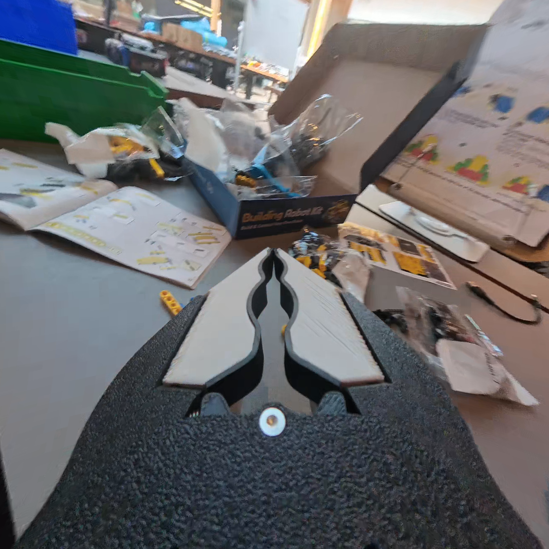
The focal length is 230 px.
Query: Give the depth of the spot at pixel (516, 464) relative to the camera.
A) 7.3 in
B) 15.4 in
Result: A
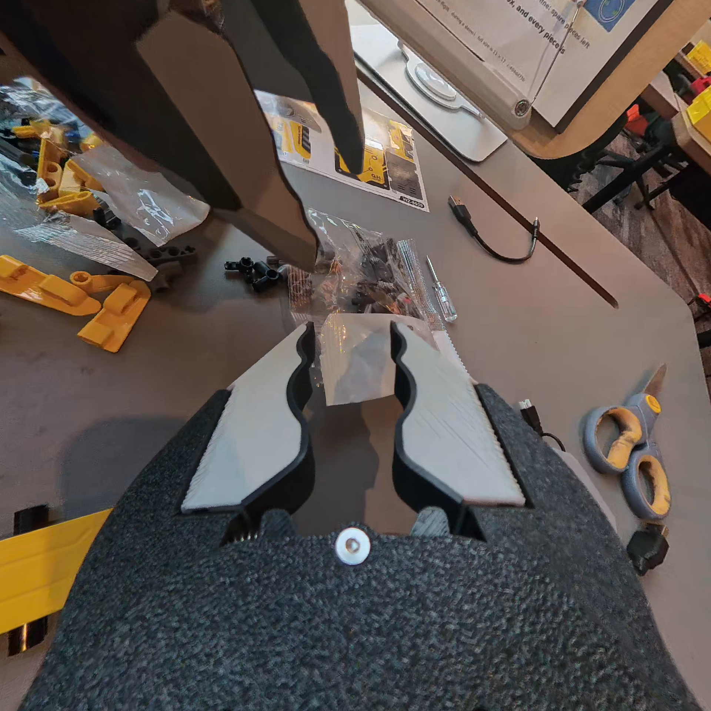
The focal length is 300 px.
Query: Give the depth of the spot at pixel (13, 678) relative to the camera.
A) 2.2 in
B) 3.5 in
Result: B
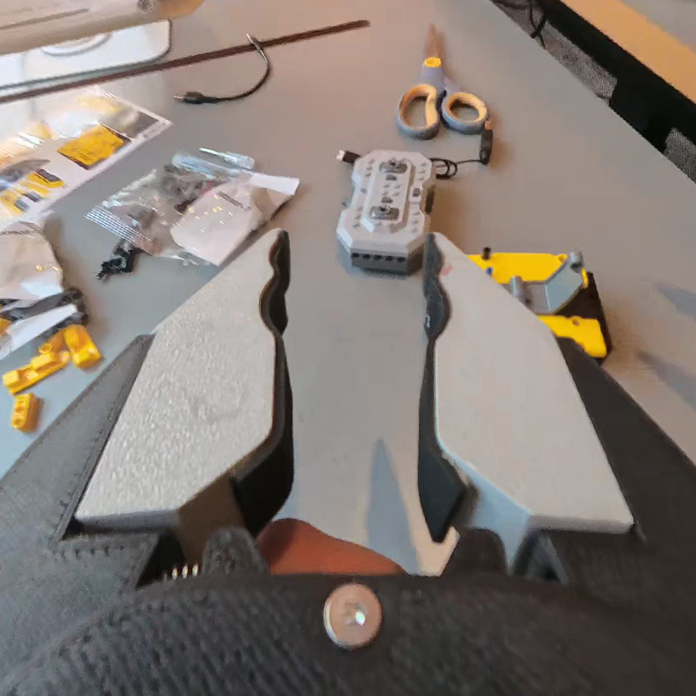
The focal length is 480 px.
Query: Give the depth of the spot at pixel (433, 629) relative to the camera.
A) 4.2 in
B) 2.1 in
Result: B
